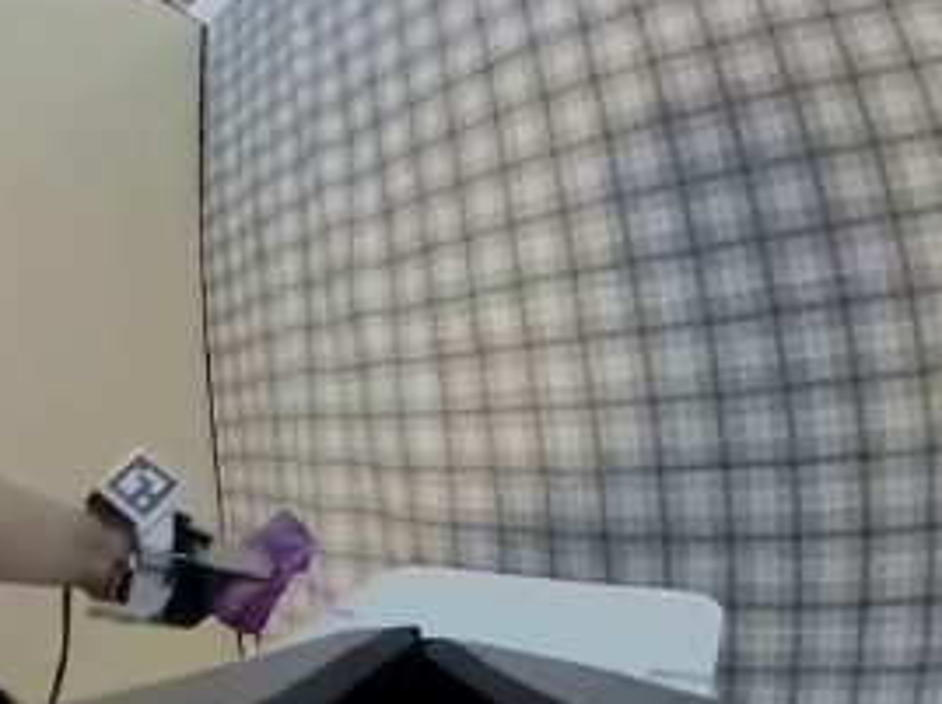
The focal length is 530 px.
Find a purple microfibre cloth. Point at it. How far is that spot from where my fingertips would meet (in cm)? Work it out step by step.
Where the fingertips would meet: at (404, 621), depth ≈ 10.7 cm
Purple microfibre cloth: at (239, 604), depth ≈ 48.2 cm
Ahead = object depth - fingertip depth = 48.2 - 10.7 = 37.5 cm
Right of the fingertips ≈ -18.9 cm
Down from the fingertips ≈ 17.6 cm
Total distance = √(ahead² + right² + down²) = √(37.5² + (-18.9)² + 17.6²) = 45.5 cm
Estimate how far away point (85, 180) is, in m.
0.952
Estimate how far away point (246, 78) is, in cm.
110.2
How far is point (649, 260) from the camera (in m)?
0.602
